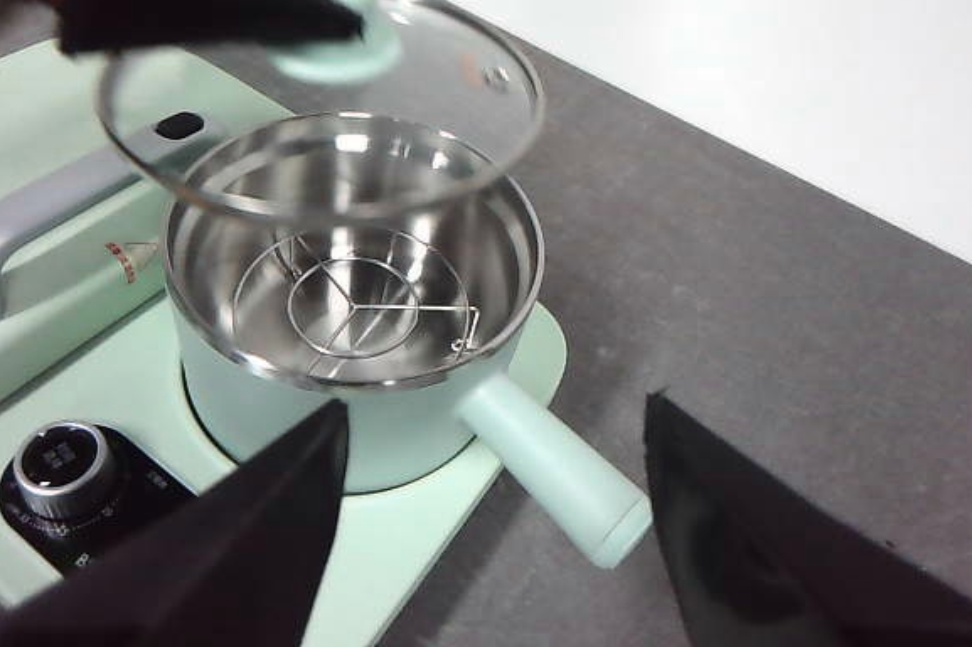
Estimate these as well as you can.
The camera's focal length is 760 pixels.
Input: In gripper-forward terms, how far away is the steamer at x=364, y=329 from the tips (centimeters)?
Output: 23.0 centimeters
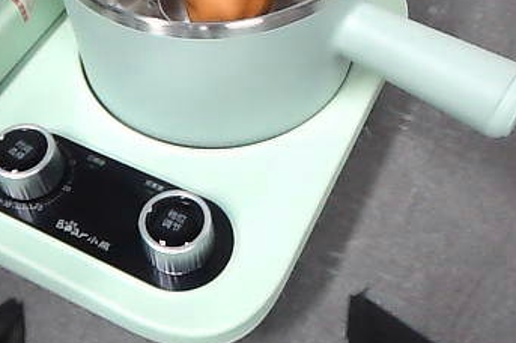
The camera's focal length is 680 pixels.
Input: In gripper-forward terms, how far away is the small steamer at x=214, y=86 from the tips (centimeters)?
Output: 19.2 centimeters
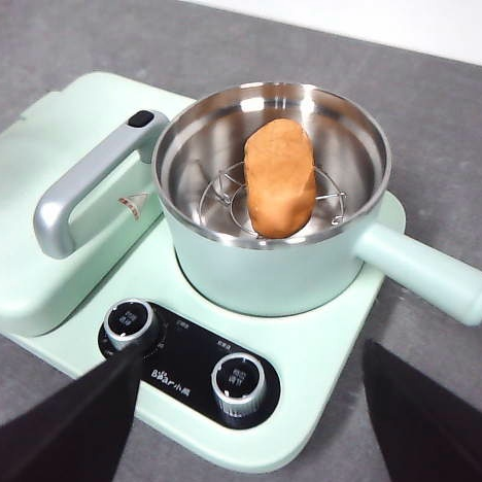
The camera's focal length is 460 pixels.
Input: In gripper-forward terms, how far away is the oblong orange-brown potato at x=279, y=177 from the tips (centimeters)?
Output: 18.9 centimeters
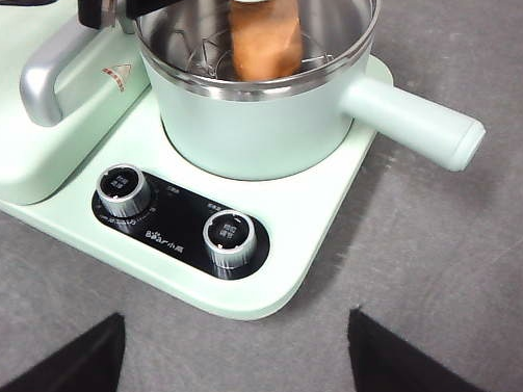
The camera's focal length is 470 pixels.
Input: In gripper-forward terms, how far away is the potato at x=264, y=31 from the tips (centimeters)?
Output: 21.6 centimeters
